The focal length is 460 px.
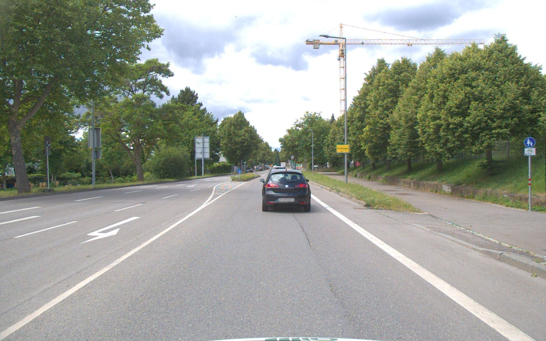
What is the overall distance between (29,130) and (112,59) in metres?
7.02

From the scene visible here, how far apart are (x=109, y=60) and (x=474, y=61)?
2226cm

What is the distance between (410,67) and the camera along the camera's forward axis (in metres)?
44.7

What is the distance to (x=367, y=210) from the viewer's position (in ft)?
55.5

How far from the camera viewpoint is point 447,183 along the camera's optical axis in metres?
31.1

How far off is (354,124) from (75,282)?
1938 inches

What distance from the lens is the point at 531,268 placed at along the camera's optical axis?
23.3ft

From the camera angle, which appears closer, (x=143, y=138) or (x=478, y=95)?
(x=478, y=95)

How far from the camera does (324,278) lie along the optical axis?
21.2ft

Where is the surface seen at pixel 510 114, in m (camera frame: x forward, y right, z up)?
(24.60, 12.51, 2.70)

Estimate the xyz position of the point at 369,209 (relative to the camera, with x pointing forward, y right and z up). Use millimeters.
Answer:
(17688, 3546, -1514)

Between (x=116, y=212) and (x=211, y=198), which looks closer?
(x=116, y=212)

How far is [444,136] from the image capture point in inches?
1047

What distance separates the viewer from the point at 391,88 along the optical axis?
44191 millimetres

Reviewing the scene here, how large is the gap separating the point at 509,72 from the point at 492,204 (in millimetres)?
8200

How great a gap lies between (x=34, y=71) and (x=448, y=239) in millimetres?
20988

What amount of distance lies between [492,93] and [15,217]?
76.2 feet

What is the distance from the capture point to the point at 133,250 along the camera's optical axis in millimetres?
8527

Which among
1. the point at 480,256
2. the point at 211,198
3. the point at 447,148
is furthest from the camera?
the point at 447,148

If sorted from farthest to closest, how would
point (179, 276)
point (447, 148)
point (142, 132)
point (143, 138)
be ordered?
1. point (143, 138)
2. point (142, 132)
3. point (447, 148)
4. point (179, 276)

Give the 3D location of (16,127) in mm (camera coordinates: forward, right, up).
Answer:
(25072, -14261, 2109)

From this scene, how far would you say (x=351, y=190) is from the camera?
24.2 m

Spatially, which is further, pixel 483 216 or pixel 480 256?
pixel 483 216
